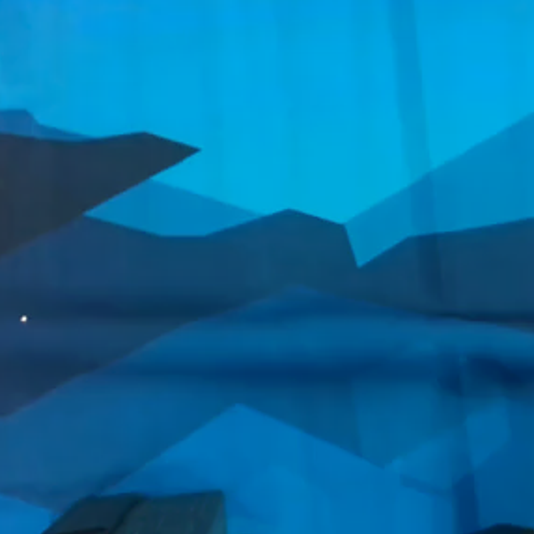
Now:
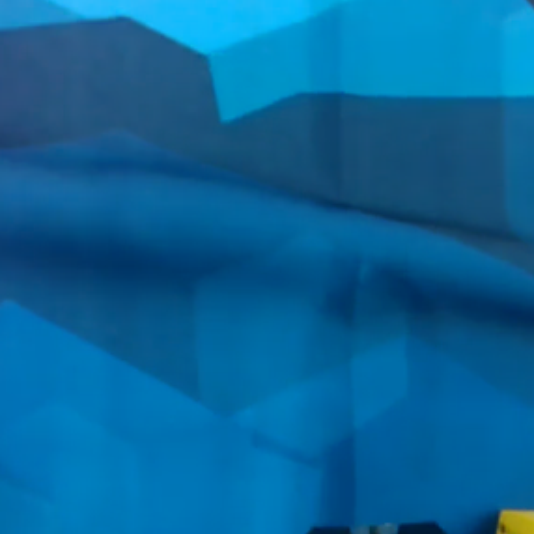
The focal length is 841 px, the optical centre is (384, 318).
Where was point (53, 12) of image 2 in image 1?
[243, 214]
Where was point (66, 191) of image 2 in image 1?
[263, 330]
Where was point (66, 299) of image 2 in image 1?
[271, 400]
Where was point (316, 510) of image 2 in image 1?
[451, 528]
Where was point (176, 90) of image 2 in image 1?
[325, 251]
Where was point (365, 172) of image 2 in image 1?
[461, 286]
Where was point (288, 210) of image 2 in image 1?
[408, 322]
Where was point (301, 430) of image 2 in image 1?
[435, 473]
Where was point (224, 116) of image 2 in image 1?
[359, 263]
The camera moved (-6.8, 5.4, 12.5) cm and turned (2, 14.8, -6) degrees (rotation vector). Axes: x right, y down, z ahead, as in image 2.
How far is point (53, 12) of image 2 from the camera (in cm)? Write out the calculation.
Same point in image 1: (243, 214)
Lens distortion: small
Corrected for the turn = (243, 214) rotated by (-2, -14.8, 6) degrees = (17, 209)
Parallax in y = 209 − 12 = 197 px
Pixels from centre = 209 − 318 = -109 px
Depth = (focal length × move down − pixels from centre × move ahead) / parallax = (841 × 5.4 − (-109) × 12.5) / 197 = (4541.4 − (-1362.5)) / 197 = 5903.9 / 197 = 30.0 cm
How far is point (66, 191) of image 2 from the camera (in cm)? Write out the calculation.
Same point in image 1: (263, 330)
Lens distortion: small
Corrected for the turn = (263, 330) rotated by (-2, -14.8, 6) degrees = (25, 336)
Parallax in y = 336 − 191 = 145 px
Pixels from centre = 336 − 318 = 18 px
Depth = (focal length × move down − pixels from centre × move ahead) / parallax = (841 × 5.4 − 18 × 12.5) / 145 = (4541.4 − 225) / 145 = 4316.4 / 145 = 29.8 cm
